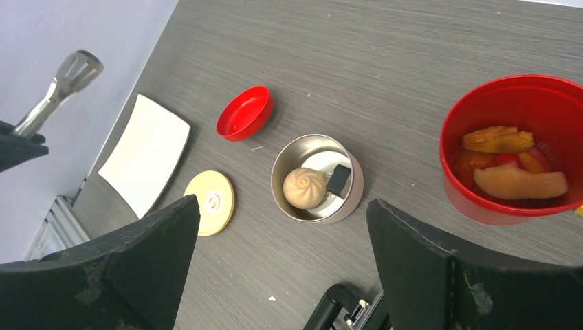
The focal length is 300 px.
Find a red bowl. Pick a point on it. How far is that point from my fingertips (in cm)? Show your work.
Where the fingertips would meet: at (281, 204), depth ≈ 14.9 cm
Red bowl: at (245, 113), depth ≈ 53.7 cm
Ahead = object depth - fingertip depth = 53.7 - 14.9 = 38.8 cm
Right of the fingertips ≈ -7.3 cm
Down from the fingertips ≈ -11.7 cm
Straight-line distance = √(ahead² + right² + down²) = √(38.8² + (-7.3)² + (-11.7)²) = 41.2 cm
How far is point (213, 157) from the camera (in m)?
0.56
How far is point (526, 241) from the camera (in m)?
0.32
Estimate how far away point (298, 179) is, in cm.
40.8
